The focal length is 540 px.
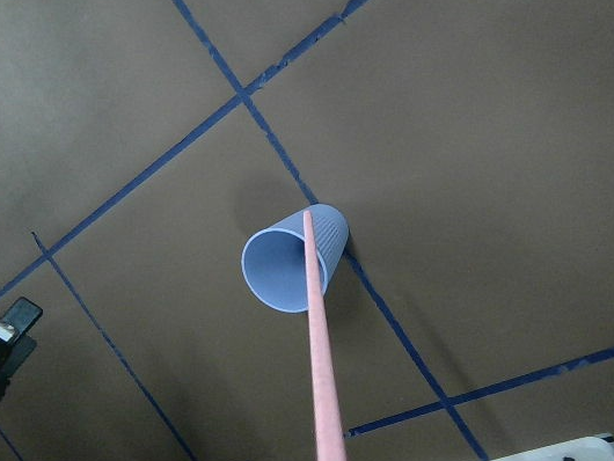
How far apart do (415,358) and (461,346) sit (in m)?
0.052

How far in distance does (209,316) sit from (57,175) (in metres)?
0.268

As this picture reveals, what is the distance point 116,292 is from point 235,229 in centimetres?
22.3

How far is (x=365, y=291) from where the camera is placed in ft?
1.886

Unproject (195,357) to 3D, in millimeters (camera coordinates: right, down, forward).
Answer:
(-148, 168, 705)

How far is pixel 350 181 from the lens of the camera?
1.762ft

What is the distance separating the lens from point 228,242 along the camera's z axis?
61.8 centimetres

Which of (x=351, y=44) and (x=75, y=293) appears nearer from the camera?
(x=351, y=44)

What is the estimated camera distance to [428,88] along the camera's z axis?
479mm

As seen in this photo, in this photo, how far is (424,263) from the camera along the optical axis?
0.540m

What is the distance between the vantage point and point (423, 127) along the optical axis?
0.493 m

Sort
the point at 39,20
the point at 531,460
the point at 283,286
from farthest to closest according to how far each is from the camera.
the point at 39,20
the point at 531,460
the point at 283,286

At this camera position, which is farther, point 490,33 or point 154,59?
point 154,59

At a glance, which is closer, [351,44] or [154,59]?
[351,44]

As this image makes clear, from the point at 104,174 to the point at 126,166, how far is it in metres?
0.038

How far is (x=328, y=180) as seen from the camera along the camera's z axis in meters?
0.545

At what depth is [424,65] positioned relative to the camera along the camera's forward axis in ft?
1.551

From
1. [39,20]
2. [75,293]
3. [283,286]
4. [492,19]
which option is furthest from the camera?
[75,293]

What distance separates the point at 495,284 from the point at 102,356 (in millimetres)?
557

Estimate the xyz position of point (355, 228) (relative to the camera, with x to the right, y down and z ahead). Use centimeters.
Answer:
(4.9, -0.2, 55.4)

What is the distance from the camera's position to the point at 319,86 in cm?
51.3

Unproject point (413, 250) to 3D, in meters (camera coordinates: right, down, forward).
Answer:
(0.105, 0.020, 0.540)

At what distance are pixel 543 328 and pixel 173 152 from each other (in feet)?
1.397
